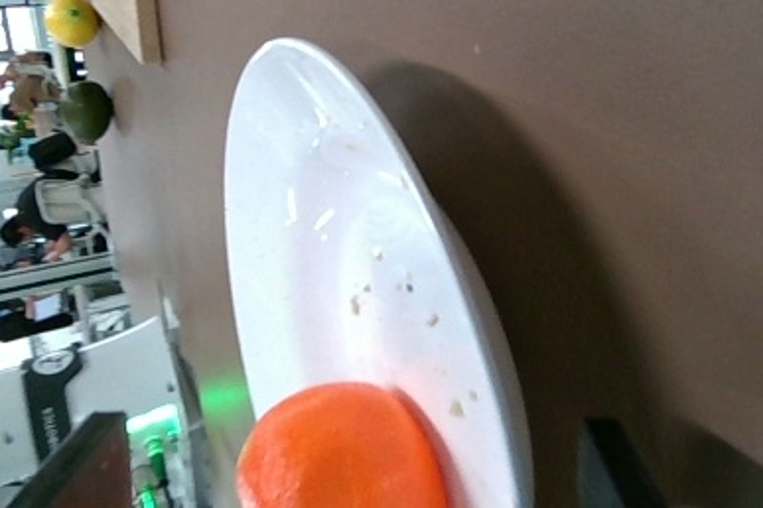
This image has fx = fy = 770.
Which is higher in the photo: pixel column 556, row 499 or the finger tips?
The finger tips.
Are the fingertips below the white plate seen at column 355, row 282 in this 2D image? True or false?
True.
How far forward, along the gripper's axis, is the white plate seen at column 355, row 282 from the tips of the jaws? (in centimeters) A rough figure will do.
Roughly 11 centimeters.
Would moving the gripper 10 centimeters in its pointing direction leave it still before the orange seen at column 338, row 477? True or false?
False.
